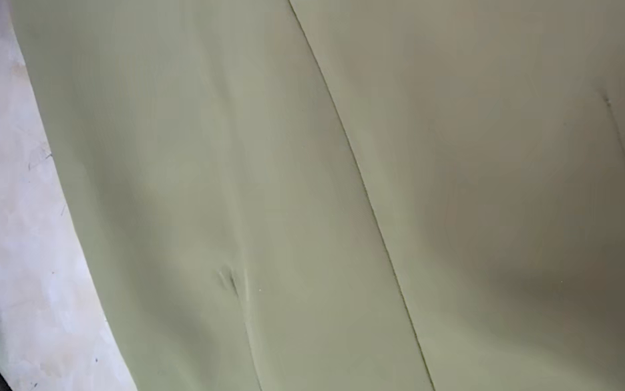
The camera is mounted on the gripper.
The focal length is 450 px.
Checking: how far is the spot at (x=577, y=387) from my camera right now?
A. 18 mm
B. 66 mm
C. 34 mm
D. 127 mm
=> D
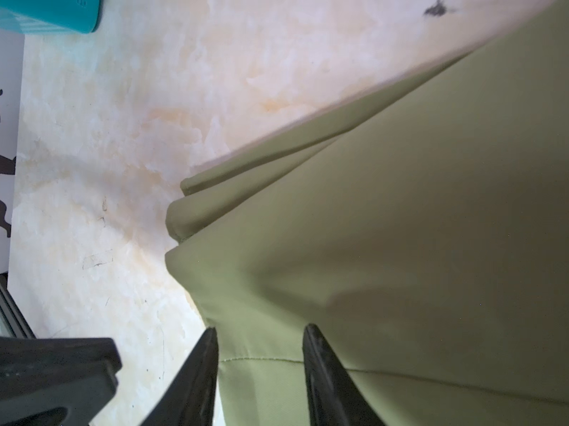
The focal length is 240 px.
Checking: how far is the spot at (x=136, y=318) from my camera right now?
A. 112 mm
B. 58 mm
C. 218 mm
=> C
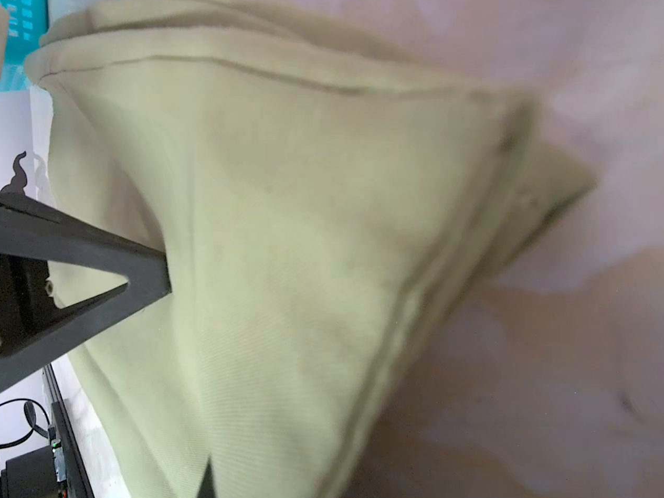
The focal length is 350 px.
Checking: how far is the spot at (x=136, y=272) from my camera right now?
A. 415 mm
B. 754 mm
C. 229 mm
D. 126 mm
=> D
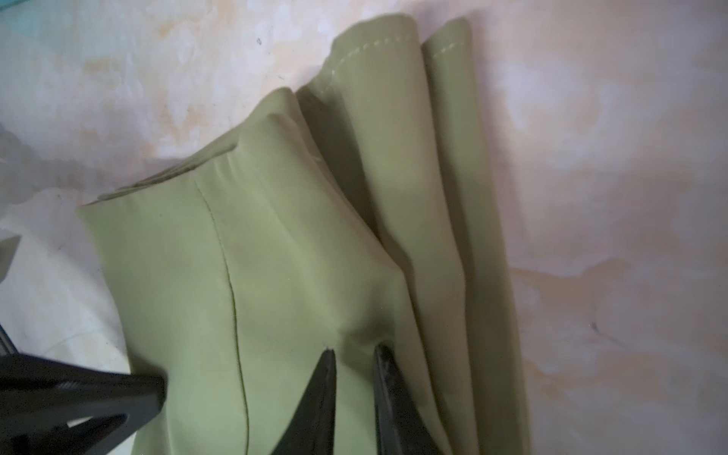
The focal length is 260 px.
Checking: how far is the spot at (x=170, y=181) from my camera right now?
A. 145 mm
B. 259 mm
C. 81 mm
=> A
